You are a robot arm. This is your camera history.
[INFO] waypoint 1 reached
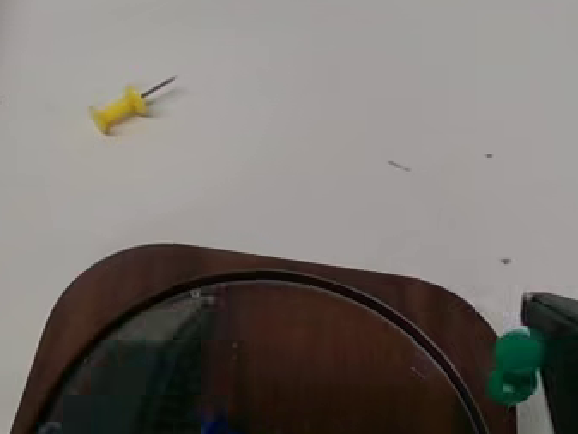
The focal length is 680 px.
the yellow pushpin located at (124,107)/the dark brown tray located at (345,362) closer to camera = the dark brown tray
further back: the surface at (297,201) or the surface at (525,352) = the surface at (297,201)
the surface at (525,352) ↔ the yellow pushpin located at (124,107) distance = 0.113 meters
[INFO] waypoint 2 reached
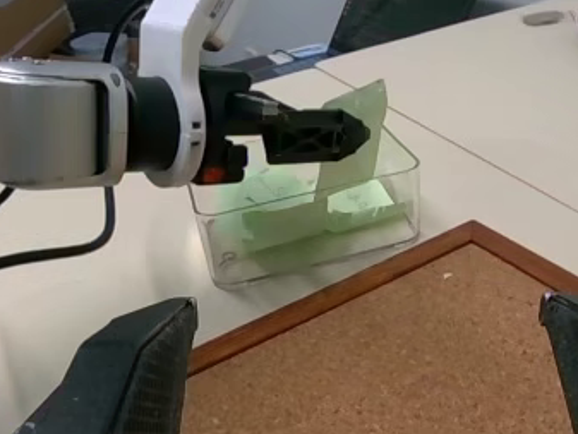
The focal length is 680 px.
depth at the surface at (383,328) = 0.361 meters
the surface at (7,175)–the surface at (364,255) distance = 0.229 meters
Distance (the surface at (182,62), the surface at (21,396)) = 0.202 meters
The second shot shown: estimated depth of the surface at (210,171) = 0.381 meters
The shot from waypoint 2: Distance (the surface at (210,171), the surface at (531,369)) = 0.198 meters
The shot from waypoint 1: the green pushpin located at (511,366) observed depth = 0.103 meters
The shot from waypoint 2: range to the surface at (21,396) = 0.370 meters
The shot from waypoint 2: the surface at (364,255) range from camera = 0.448 meters
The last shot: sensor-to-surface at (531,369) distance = 0.319 meters
